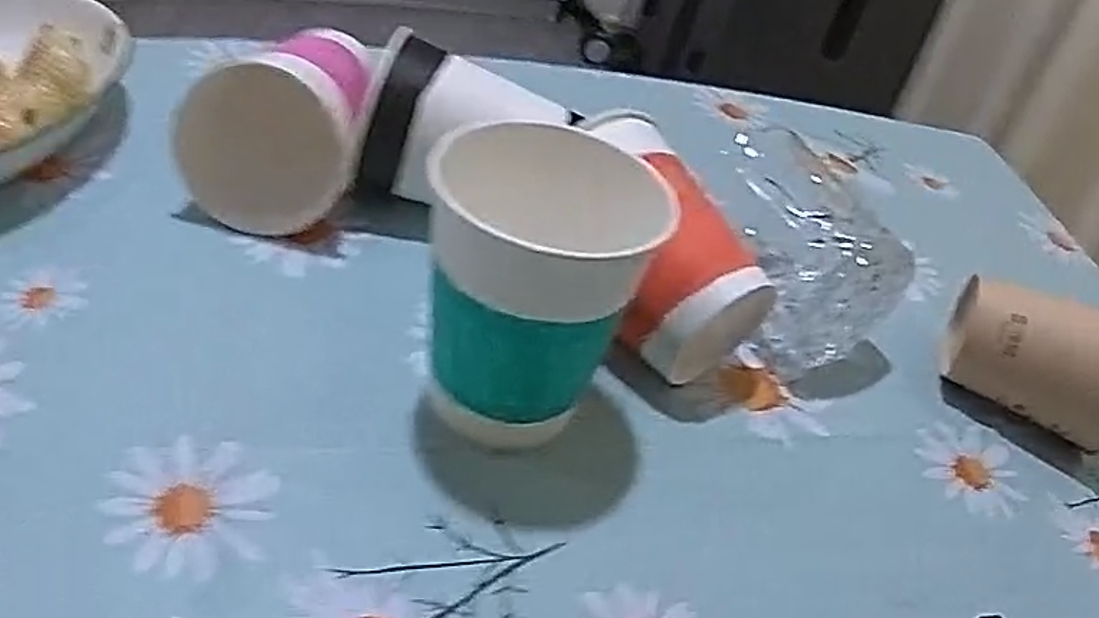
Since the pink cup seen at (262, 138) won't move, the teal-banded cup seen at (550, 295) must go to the left in the image to meet it.
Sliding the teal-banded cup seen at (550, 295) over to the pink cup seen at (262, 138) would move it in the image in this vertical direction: up.
